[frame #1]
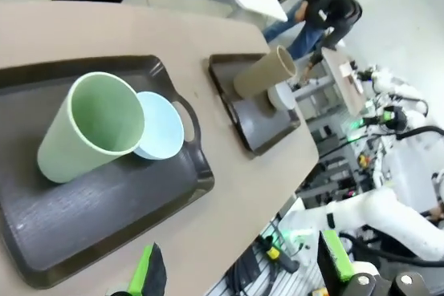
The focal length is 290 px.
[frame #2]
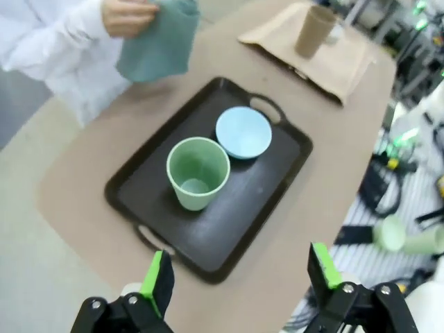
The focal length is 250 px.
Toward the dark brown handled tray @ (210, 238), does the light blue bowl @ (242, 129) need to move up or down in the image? Down
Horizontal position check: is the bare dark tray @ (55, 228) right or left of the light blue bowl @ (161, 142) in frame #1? Left
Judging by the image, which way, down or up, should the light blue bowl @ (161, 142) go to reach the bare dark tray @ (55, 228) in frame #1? Down
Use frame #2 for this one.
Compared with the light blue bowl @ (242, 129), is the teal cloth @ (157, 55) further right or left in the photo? Left
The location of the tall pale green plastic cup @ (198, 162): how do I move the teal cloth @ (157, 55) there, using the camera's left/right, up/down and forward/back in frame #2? Right: 8.3 centimeters, down: 20.9 centimeters and back: 1.8 centimeters
